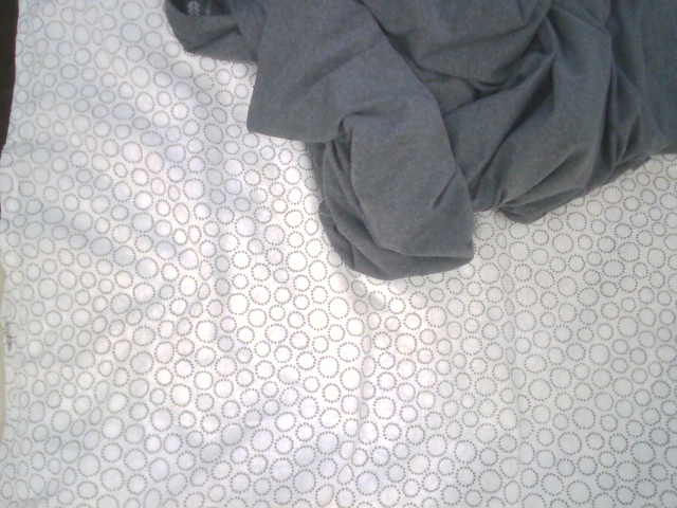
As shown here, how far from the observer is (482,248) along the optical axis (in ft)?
1.434

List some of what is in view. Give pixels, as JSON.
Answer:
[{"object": "clothes", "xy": [423, 116]}]
